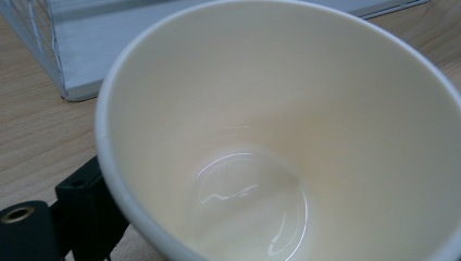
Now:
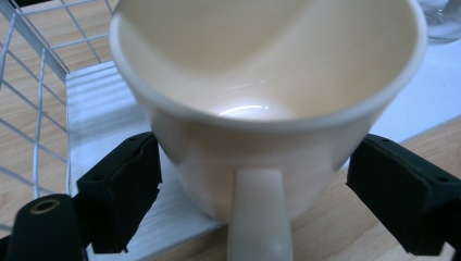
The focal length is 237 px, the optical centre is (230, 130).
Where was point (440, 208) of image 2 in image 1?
on the gripper
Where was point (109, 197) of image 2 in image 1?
on the gripper
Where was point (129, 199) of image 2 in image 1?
on the gripper
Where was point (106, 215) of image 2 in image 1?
on the gripper
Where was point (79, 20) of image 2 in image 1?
out of view
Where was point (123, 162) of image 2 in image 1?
on the gripper
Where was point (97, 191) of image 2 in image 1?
on the gripper
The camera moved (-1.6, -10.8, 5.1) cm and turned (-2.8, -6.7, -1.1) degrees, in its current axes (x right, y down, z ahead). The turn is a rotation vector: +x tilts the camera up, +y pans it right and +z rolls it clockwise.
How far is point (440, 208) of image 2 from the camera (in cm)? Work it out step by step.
Match in image 1: it moves with the camera, so can't triangulate
Estimated depth: about 6.0 cm
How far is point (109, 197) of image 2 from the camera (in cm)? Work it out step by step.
Match in image 1: it moves with the camera, so can't triangulate
Estimated depth: about 6.2 cm
